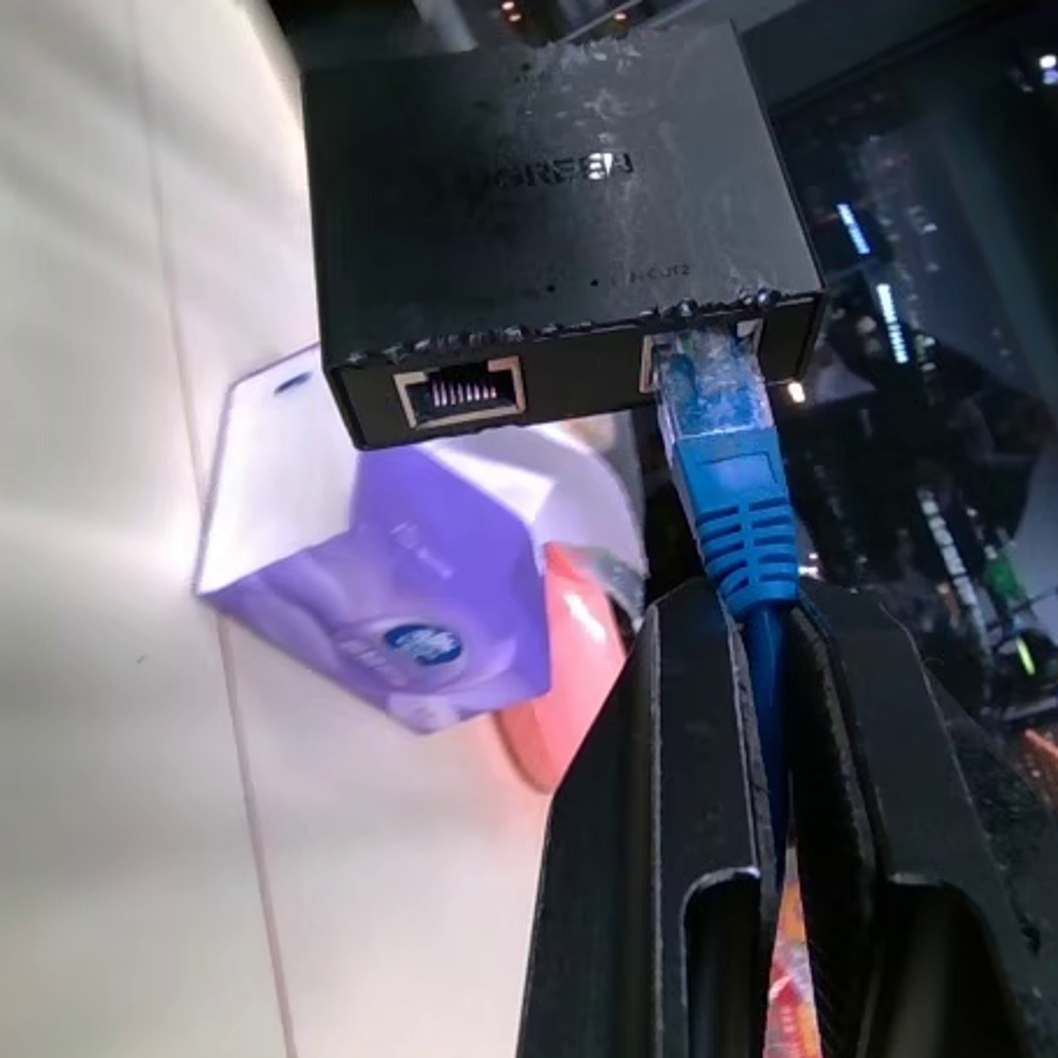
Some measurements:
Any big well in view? no
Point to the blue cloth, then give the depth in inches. not in the image
